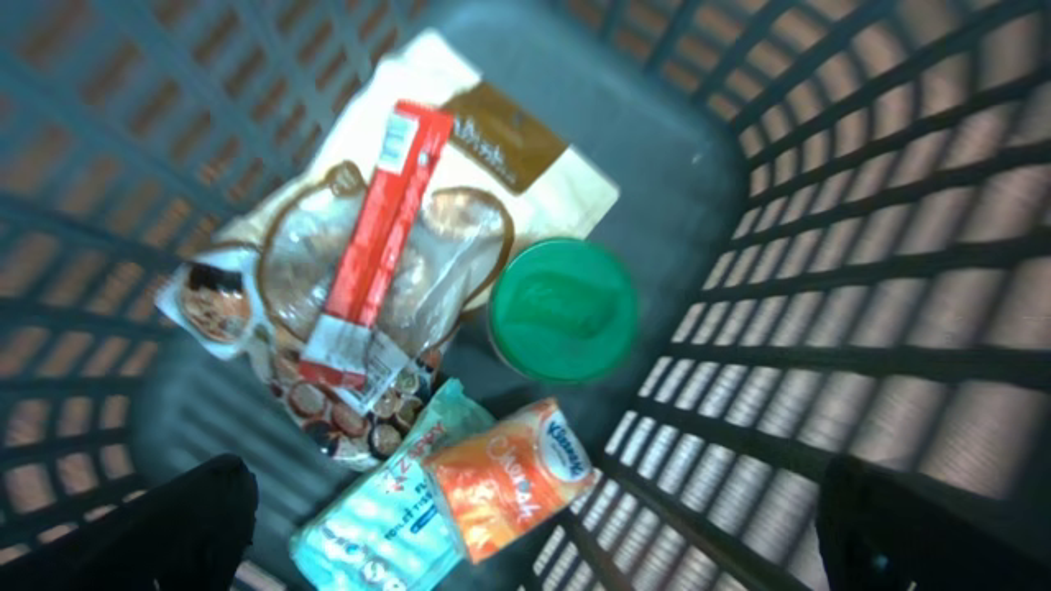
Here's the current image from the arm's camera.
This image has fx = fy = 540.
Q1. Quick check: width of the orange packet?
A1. 5.0 centimetres

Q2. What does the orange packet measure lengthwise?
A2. 7.5 centimetres

